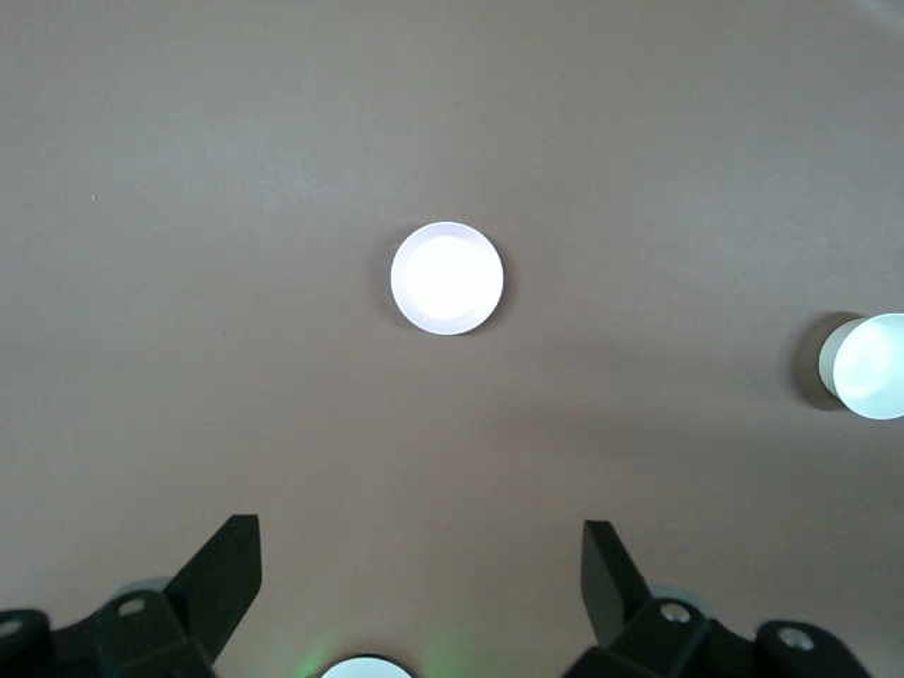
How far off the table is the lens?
Approximately 630 mm.

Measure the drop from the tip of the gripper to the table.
Approximately 478 mm.

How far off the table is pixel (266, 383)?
Approximately 0 mm.

